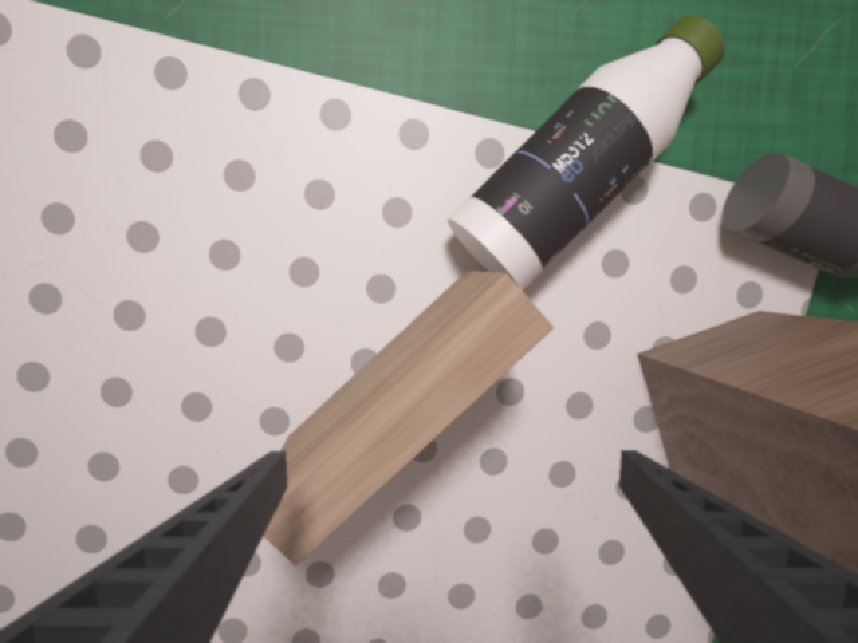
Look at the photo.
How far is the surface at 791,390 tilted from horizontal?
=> ~90°
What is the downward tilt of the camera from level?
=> ~82°
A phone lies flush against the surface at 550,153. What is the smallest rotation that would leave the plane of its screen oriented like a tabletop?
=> ~34°
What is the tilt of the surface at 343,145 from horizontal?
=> ~0°
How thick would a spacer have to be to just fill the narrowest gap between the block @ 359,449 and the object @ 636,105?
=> ~0.8 cm
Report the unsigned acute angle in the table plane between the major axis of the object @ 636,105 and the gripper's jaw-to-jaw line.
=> ~44°
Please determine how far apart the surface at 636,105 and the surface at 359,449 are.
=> ~19.4 cm
